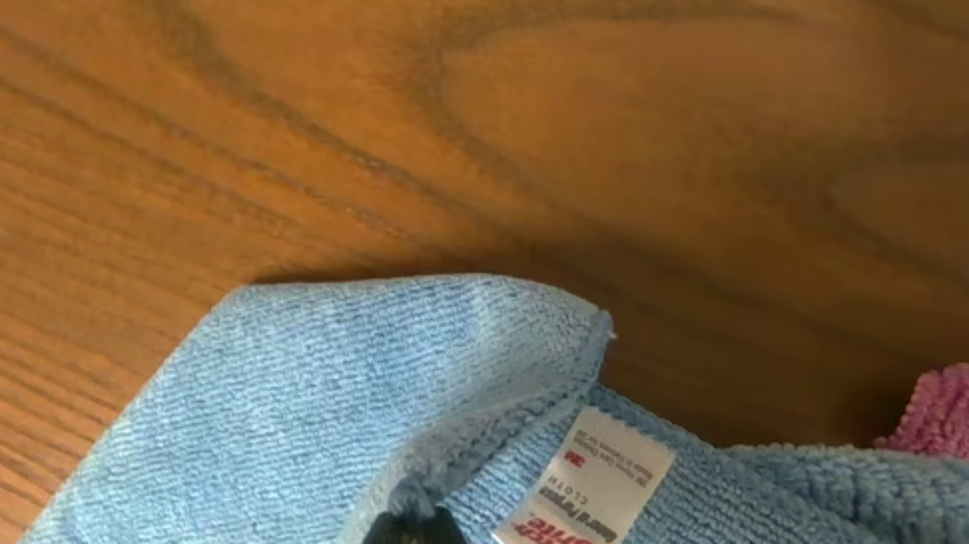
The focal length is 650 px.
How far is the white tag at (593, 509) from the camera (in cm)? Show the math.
Actual size ≈ 1.9 cm
Edge pixels: (543, 474), (626, 533)
Size in the image = √((626 - 543)² + (533 - 474)²) = 102 px
Depth = focal length · actual size / size in the image = 650 · 1.9 / 102 = 12.1 cm
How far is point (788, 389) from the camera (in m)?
0.168
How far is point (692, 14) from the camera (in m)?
0.177
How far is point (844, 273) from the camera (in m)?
0.168
